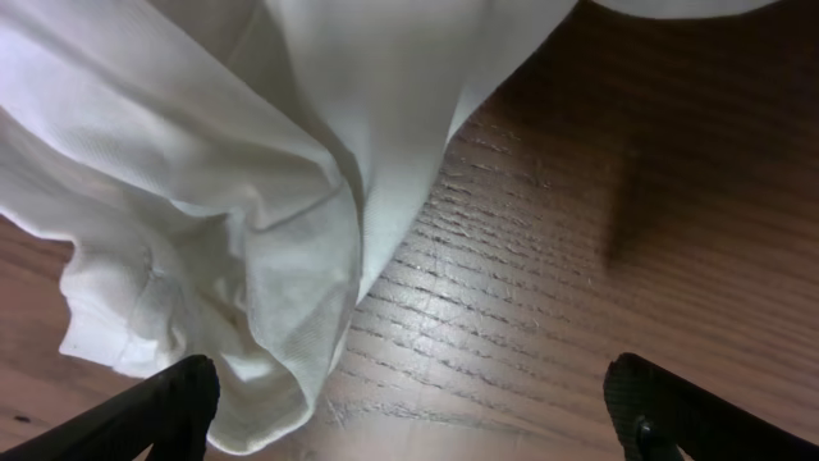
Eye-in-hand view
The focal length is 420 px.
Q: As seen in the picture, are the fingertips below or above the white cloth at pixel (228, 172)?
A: below
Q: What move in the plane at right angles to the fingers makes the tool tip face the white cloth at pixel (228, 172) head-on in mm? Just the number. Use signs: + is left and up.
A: [+36, +47]
